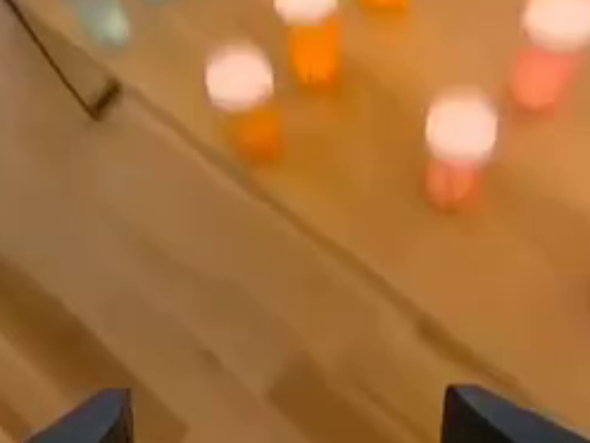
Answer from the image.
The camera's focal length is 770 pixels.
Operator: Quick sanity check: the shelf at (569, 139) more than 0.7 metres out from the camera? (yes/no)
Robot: no
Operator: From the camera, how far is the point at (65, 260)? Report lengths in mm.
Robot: I'd estimate 532 millimetres.
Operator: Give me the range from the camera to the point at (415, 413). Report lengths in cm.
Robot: Its depth is about 47.4 centimetres.
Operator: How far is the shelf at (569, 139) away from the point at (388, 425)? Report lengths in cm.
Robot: Around 20.5 centimetres.
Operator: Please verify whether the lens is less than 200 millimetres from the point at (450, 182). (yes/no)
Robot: no
